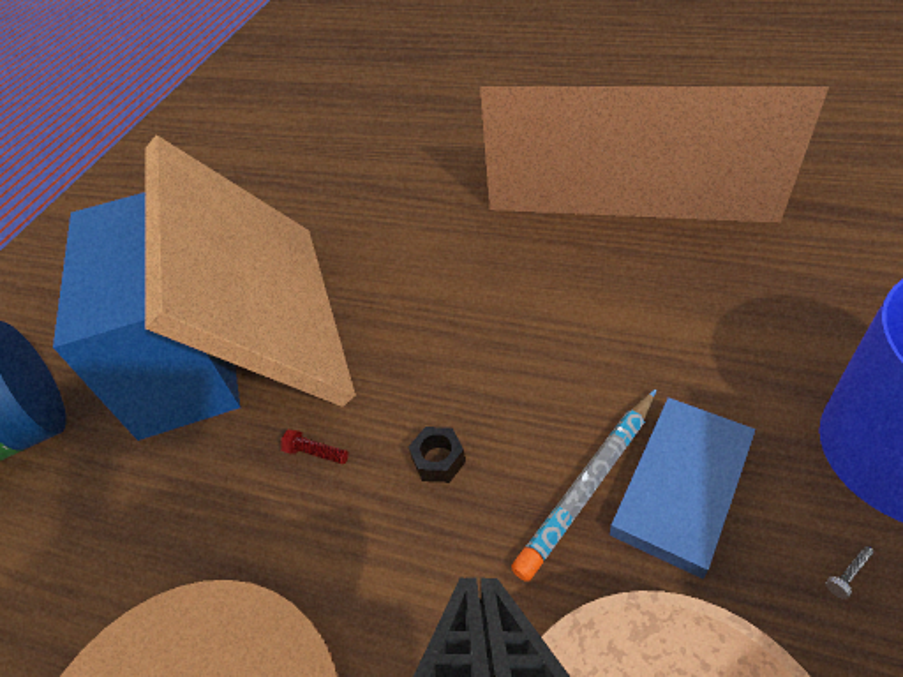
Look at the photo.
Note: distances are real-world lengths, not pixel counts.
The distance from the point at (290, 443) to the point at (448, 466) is 0.07 metres.
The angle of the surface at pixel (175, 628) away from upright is 90°.
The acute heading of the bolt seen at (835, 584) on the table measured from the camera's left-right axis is 40°.
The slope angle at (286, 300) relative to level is 56°.
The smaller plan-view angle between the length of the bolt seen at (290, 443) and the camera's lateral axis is 21°.
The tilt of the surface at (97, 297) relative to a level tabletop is 0°.
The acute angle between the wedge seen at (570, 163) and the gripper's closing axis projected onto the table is 11°.
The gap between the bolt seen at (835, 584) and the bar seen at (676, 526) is 0.03 metres.
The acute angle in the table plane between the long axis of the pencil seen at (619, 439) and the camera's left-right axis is 50°.
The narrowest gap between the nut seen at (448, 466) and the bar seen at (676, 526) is 0.06 metres.
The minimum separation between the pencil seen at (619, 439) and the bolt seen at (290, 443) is 0.08 metres.
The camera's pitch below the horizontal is 49°.
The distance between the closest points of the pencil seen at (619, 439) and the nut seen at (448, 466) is 0.04 metres.
